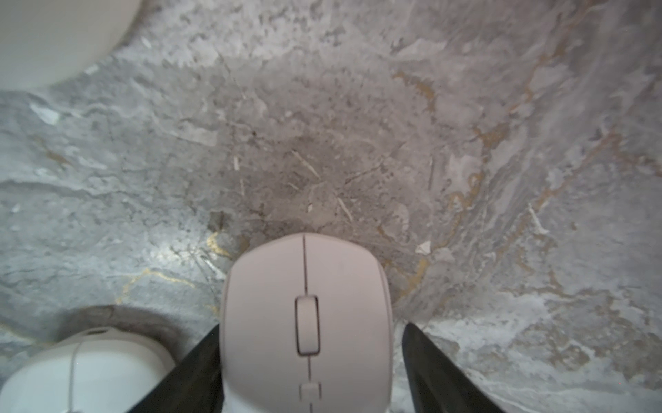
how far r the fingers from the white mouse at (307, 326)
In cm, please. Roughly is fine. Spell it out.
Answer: three centimetres
